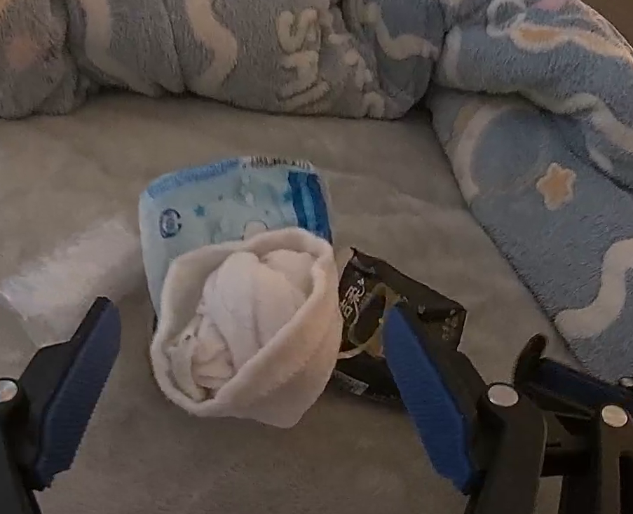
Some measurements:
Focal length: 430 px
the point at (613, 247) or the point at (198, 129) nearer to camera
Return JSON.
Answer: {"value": "point at (613, 247)"}
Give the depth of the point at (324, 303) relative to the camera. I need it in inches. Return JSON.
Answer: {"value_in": 5.2}
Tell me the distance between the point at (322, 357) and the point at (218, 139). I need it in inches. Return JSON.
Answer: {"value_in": 7.9}
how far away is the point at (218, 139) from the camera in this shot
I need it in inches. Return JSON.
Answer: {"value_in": 11.2}
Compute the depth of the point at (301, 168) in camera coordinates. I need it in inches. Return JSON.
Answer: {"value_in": 6.6}
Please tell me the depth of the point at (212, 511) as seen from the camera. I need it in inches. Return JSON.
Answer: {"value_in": 5.0}
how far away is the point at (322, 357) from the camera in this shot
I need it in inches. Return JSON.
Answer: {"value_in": 5.4}
